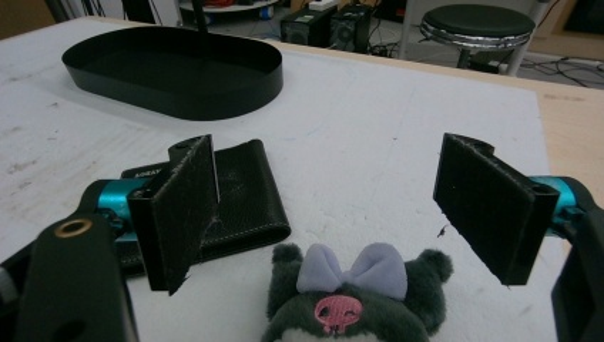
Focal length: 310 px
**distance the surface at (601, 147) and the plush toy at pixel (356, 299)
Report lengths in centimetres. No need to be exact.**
Roughly 29 centimetres

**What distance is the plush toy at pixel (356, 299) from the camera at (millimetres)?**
Roughly 126 millimetres

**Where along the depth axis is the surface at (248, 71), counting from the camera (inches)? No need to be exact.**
Roughly 15 inches

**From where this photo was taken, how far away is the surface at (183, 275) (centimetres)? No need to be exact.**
Roughly 8 centimetres

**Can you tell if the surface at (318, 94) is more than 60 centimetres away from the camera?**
No

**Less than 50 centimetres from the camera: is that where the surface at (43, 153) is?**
Yes

